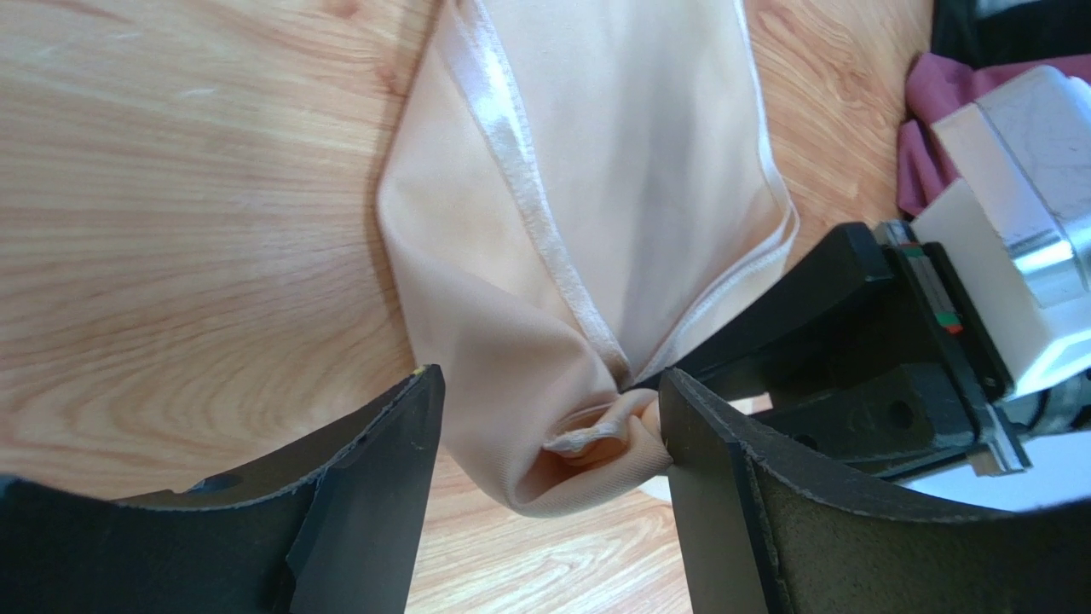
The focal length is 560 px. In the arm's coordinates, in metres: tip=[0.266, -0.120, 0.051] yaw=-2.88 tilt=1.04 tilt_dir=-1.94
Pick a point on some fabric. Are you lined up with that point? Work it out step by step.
Fabric: at (589, 223)
Where the gripper would land, going straight down: (488, 367)
Gap right in the picture ≈ 0.064 m
Gap up in the picture ≈ 0.047 m
Picture right, in the arm's axes = (cos(yaw), sin(yaw)) = (cos(-2.88), sin(-2.88)) = (-0.966, -0.259)
Picture up, in the arm's axes = (-sin(yaw), cos(yaw)) = (0.259, -0.966)
Move = gap right × picture right + gap up × picture up = 0.064 × (-0.966, -0.259) + 0.047 × (0.259, -0.966) = (-0.050, -0.062) m
New position = tip + move = (0.266, -0.120) + (-0.050, -0.062) = (0.216, -0.182) m
Distance to move = √((-0.050)² + (-0.062)²) = 0.080 m
Lined up (within 0.02 m)? 0.080 ≥ 0.02, so no
